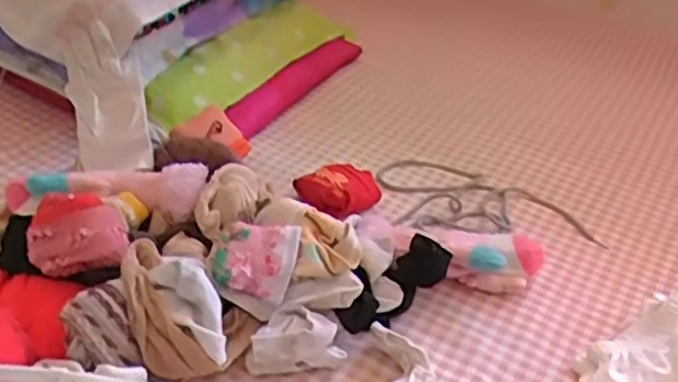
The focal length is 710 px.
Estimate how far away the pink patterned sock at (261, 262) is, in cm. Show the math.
Endpoints: (210, 262), (295, 262)
Physical size ≈ 7.5 cm
Size in pixels = 295 − 210 = 85 px
Distance = focal length × physical size / size in pixels = 710 × 7.5 / 85 = 62.6 cm
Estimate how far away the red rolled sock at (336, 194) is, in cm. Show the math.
Endpoints: (295, 190), (381, 190)
Physical size ≈ 10.0 cm
Size in pixels = 381 − 295 = 86 px
Distance = focal length × physical size / size in pixels = 710 × 10.0 / 86 = 82.6 cm
